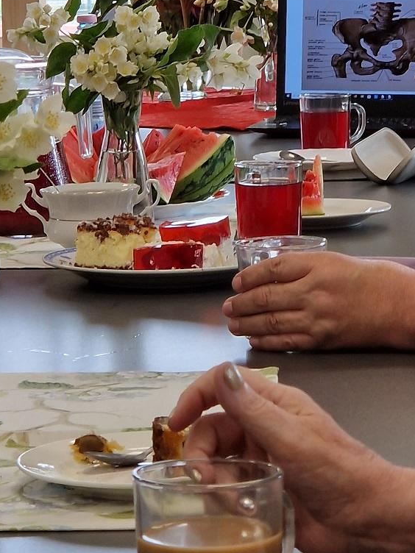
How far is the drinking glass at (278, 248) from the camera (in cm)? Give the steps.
Edge pixels: (234, 255), (326, 248)
True size ~ 8.6 cm
Apparent size = sqrt((326 - 234)**2 + (255 - 248)**2) = 92 px
Focal length ~ 1550 px
Depth = focal length * true size / apparent size = 1550 * 8.6 / 92 = 144.9 cm
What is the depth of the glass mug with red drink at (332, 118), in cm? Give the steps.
Edge pixels: (299, 121), (366, 121)
True size ~ 11.7 cm
Apparent size = 366 - 299 = 67 px
Depth = focal length * true size / apparent size = 1550 * 11.7 / 67 = 270.7 cm
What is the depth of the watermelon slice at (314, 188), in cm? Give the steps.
Edge pixels: (315, 153), (316, 215)
True size ~ 8.4 cm
Apparent size = sqrt((316 - 315)**2 + (215 - 153)**2) = 62 px
Depth = focal length * true size / apparent size = 1550 * 8.4 / 62 = 210.0 cm
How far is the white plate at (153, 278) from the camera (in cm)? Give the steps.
Edge pixels: (44, 263), (234, 276)
True size ~ 21.6 cm
Apparent size = sqrt((234 - 44)**2 + (276 - 263)**2) = 190 px
Depth = focal length * true size / apparent size = 1550 * 21.6 / 190 = 176.2 cm
